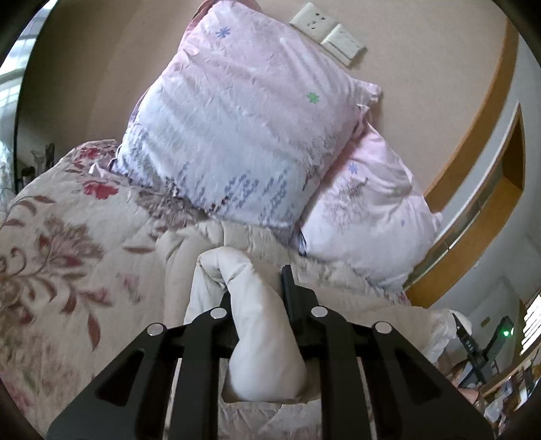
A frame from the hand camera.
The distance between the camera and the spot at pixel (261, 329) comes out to 69 mm.
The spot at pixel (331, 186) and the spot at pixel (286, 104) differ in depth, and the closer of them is the spot at pixel (286, 104).
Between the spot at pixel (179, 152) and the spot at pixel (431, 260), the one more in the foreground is the spot at pixel (179, 152).
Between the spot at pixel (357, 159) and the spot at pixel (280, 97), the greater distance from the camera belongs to the spot at pixel (357, 159).
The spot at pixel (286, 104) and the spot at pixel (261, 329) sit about 336 mm from each other.
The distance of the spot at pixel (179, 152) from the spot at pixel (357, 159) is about 360 mm.
